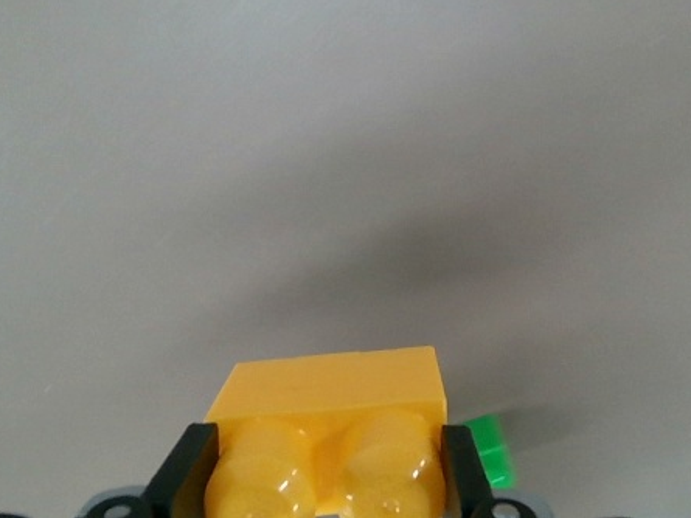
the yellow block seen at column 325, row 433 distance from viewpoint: 14.9 centimeters.
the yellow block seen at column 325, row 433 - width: 5.3 centimeters.
